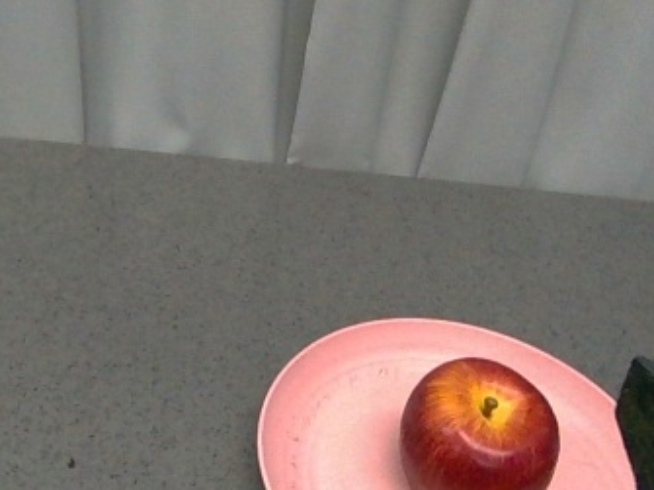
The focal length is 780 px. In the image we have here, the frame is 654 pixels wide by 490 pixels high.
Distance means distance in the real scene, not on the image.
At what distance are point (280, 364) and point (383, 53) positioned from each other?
313mm

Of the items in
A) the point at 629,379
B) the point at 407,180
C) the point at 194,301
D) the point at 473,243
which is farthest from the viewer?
the point at 407,180

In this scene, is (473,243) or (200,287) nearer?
(200,287)

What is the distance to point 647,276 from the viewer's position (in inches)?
26.88

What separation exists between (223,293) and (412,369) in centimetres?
15.1

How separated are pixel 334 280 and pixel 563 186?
11.51 inches

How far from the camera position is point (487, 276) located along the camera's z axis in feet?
2.120

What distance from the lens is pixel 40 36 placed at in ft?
2.241

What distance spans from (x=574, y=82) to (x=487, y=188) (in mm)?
121

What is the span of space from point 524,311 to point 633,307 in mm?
93

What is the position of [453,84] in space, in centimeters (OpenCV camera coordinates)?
(10.9, -14.1, 70.6)

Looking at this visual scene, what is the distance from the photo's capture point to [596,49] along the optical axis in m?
0.709

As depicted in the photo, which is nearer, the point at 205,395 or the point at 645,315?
the point at 205,395

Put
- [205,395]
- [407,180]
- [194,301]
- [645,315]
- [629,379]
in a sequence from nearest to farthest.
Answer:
1. [629,379]
2. [205,395]
3. [194,301]
4. [645,315]
5. [407,180]

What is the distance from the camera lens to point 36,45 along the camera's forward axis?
0.688m

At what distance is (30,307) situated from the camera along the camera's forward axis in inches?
20.93

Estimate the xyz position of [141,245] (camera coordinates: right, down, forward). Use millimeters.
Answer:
(-149, 0, 614)

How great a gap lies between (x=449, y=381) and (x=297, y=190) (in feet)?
1.093

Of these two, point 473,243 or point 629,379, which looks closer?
point 629,379

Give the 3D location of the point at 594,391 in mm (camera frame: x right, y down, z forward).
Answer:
(161, 89, 502)

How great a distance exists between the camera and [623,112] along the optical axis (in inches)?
28.96

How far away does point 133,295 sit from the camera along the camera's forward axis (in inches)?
21.98

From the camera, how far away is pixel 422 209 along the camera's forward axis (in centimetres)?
71.8
